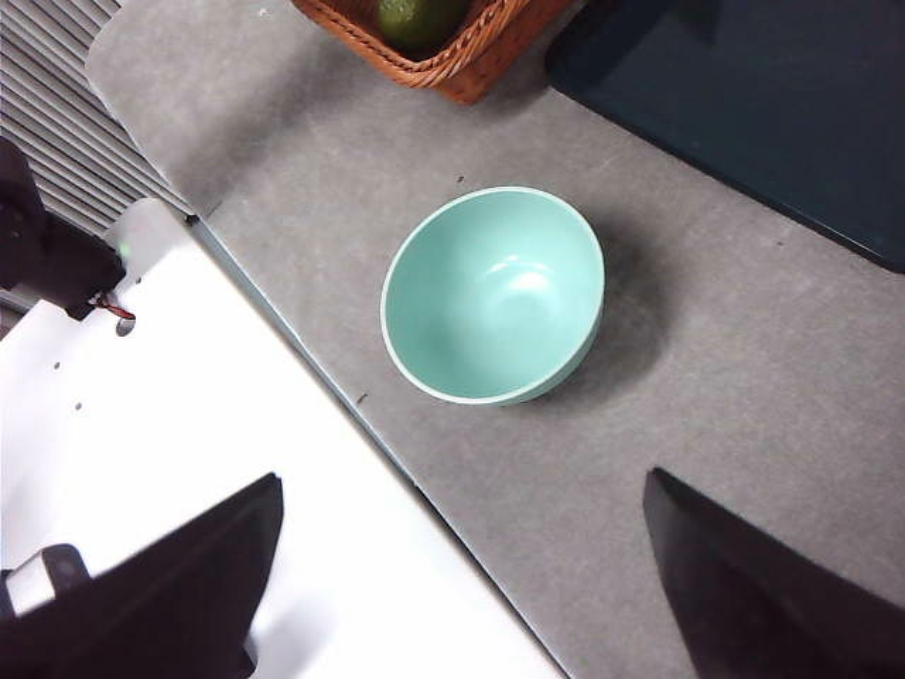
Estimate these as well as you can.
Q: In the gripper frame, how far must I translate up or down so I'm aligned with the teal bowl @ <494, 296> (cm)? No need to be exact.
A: down: 4
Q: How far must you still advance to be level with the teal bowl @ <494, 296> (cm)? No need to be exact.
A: 26
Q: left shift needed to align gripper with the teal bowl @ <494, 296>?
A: No.
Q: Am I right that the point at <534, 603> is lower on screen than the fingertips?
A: Yes.
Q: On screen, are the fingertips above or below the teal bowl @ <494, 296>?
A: Below.
